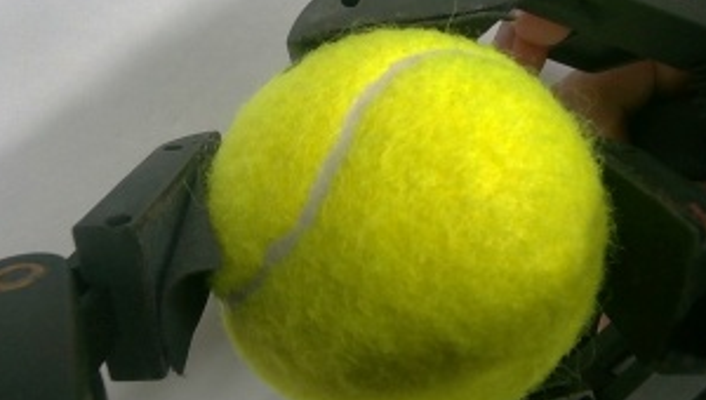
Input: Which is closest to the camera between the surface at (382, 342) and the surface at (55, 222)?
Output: Going with the surface at (382, 342).
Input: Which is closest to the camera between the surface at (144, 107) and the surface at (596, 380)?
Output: Going with the surface at (596, 380).
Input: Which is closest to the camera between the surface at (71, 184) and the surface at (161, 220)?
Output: Going with the surface at (161, 220).
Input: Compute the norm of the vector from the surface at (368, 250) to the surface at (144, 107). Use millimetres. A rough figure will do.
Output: Approximately 100 millimetres.
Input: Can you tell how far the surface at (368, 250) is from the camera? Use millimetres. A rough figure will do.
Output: Maybe 73 millimetres.
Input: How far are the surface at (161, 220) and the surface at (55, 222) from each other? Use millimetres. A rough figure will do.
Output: Roughly 71 millimetres.
